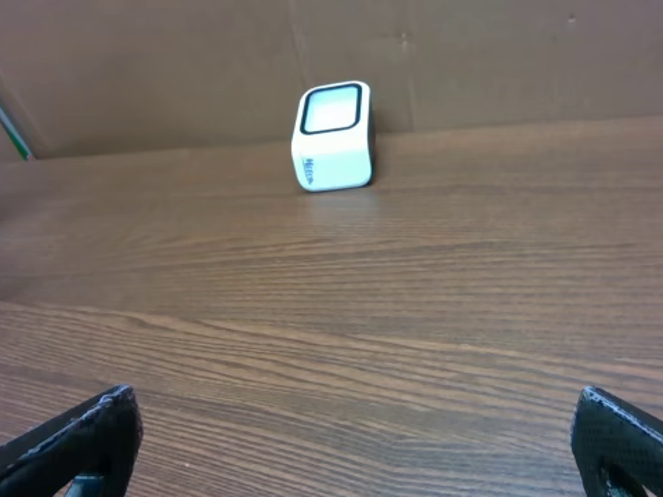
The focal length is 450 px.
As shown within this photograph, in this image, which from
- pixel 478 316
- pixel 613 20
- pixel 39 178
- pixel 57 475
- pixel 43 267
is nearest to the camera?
pixel 57 475

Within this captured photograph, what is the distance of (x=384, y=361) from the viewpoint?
0.31m

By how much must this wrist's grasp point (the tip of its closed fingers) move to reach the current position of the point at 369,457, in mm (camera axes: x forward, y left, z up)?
(164, -18, -87)

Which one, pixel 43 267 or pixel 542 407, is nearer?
pixel 542 407

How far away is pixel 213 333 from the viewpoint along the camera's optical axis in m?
0.38

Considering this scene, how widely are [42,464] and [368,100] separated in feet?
1.69

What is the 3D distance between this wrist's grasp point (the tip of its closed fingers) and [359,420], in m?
0.20

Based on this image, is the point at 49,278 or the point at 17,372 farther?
the point at 49,278

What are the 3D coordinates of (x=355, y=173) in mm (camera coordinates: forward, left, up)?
(515, -29, 87)

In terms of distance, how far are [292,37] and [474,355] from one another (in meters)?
0.50

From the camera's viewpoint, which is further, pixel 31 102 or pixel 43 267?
pixel 31 102

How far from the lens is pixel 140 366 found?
366 millimetres

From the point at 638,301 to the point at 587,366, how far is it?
0.07m

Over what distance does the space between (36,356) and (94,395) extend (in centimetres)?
9.8

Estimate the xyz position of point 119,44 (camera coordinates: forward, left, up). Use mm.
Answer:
(723, 336, 324)

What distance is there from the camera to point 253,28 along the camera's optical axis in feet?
2.06

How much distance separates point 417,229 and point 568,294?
0.501ft

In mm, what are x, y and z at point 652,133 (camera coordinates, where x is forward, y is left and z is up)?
(479, -360, 129)

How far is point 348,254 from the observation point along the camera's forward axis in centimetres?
42.4

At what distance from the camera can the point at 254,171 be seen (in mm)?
637

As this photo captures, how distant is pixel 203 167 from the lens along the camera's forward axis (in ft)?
2.29

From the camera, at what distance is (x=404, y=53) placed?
57.3cm

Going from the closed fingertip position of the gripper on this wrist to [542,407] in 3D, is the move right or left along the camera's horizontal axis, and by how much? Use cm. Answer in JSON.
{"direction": "right", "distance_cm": 11.9}

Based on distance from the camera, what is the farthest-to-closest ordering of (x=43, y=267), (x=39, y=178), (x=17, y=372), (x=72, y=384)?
(x=39, y=178), (x=43, y=267), (x=17, y=372), (x=72, y=384)

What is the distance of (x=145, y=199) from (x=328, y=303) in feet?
1.28

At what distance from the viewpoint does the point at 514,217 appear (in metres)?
0.41

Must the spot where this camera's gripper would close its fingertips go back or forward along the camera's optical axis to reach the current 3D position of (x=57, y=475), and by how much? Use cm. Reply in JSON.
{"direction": "back", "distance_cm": 2.2}
